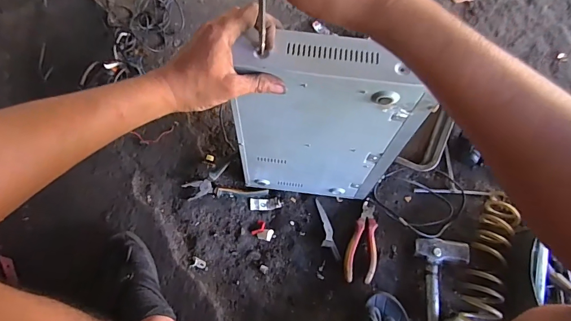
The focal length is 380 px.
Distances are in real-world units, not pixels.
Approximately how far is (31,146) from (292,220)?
1.878 feet

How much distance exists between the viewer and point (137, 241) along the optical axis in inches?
29.45

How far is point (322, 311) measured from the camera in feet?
2.428

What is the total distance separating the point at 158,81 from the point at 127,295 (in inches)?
17.12

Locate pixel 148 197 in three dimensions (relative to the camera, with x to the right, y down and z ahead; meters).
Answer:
(-0.282, 0.076, 0.793)

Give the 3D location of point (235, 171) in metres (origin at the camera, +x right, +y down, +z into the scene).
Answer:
(-0.108, 0.024, 0.826)

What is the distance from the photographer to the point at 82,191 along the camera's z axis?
2.570 feet

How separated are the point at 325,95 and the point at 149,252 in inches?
19.35

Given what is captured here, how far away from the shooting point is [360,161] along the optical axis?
639 mm

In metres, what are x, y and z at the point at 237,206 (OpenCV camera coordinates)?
(-0.102, 0.098, 0.811)

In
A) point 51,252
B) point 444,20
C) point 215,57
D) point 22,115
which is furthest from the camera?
point 51,252

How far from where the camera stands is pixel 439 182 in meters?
0.846

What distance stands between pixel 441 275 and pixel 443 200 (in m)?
0.155

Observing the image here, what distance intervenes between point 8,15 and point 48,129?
84.3 cm

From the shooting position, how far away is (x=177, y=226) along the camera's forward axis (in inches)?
30.77

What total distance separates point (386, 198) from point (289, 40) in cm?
49.6

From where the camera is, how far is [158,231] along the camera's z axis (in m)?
0.769

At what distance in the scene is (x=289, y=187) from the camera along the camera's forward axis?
802 millimetres

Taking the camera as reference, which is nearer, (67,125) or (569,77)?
(67,125)

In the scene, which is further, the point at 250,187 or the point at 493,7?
the point at 493,7

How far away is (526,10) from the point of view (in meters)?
1.025

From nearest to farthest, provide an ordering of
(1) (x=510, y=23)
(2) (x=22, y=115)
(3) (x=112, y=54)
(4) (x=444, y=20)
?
(4) (x=444, y=20) < (2) (x=22, y=115) < (3) (x=112, y=54) < (1) (x=510, y=23)

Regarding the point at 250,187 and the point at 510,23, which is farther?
the point at 510,23
